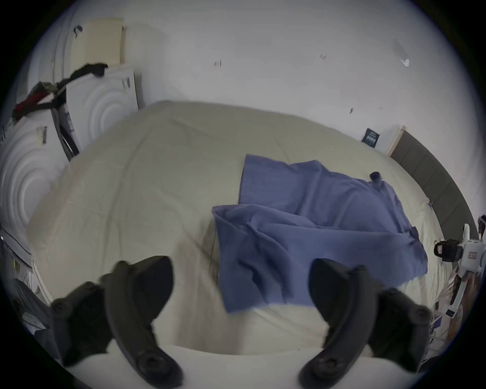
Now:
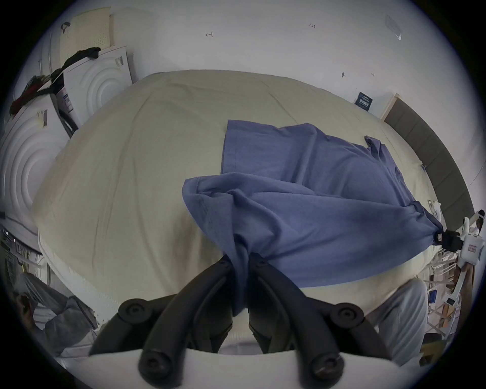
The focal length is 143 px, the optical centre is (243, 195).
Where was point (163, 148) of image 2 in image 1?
[149, 224]
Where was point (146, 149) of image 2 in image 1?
[132, 219]
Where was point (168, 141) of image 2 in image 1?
[154, 214]
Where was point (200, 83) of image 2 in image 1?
[201, 124]
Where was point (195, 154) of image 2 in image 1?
[182, 241]
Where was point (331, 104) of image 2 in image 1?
[341, 150]
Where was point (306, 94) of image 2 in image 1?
[316, 138]
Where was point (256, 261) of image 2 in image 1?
on the gripper
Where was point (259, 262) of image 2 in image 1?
on the gripper
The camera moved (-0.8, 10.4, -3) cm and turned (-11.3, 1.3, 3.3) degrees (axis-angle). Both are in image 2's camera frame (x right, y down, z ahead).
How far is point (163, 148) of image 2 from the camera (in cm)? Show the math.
Same point in image 1: (149, 224)
Lens distortion: too large to triangulate
Depth ≈ 23.3 cm
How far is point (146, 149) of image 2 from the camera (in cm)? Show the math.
Same point in image 1: (132, 219)
Lens distortion: too large to triangulate
Depth ≈ 23.0 cm
